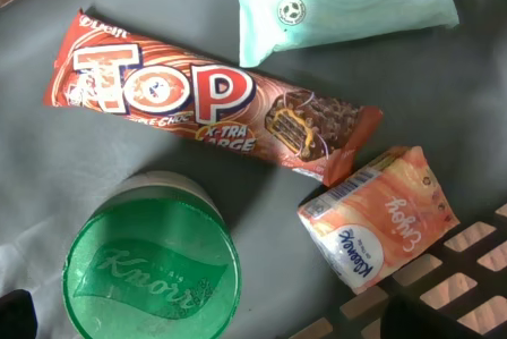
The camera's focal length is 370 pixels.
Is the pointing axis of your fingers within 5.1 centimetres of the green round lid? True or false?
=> true
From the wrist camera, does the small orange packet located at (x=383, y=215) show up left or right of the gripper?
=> right
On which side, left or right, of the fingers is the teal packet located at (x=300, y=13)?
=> right
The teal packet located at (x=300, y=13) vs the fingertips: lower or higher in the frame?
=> higher
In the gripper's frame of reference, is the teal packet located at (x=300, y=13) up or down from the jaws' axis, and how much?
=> up: 6.8 centimetres
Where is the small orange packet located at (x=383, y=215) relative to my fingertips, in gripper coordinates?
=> right: 9.6 centimetres, down: 3.0 centimetres, forward: 9.9 centimetres
